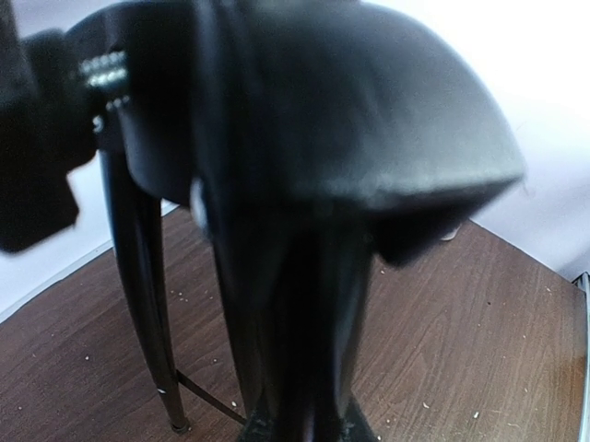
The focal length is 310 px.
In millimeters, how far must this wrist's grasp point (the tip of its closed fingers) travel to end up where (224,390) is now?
235

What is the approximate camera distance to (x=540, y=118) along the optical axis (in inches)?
16.59

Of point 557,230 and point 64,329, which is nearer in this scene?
point 64,329

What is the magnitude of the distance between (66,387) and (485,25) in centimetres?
80.9

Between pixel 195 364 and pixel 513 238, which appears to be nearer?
pixel 195 364

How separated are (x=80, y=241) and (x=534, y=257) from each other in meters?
0.807

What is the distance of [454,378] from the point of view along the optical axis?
314mm

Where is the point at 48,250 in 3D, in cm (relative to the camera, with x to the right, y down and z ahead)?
(-35.2, 2.8, 33.0)

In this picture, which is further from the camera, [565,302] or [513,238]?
[513,238]

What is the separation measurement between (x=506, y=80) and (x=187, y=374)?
0.662 meters

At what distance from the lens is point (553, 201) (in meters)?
0.464

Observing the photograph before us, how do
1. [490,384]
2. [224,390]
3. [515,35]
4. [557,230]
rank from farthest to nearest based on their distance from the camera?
[557,230]
[515,35]
[490,384]
[224,390]

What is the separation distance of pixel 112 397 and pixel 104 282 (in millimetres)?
161

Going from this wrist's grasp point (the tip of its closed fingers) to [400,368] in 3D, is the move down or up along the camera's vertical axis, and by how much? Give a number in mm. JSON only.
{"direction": "down", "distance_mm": 107}

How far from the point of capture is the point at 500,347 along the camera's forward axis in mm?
347

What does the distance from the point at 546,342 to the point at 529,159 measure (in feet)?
1.085

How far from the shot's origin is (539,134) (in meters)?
0.436

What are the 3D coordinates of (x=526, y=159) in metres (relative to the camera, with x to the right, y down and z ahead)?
(0.425, -0.134, 0.473)

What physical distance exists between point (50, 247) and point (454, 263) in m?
0.607

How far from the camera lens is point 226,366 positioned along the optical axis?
304mm

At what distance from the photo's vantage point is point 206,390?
0.280 meters

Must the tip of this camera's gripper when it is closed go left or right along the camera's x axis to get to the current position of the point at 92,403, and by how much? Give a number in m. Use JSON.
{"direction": "left", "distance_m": 0.222}

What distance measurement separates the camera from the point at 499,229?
1.810 ft

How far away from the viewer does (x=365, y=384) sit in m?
0.305

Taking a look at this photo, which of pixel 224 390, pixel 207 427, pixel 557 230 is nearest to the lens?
pixel 207 427

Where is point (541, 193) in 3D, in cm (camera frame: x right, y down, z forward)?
(46.0, -7.1, 47.4)

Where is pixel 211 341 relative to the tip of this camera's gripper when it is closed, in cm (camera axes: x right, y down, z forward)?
(-10.3, 7.1, 22.9)
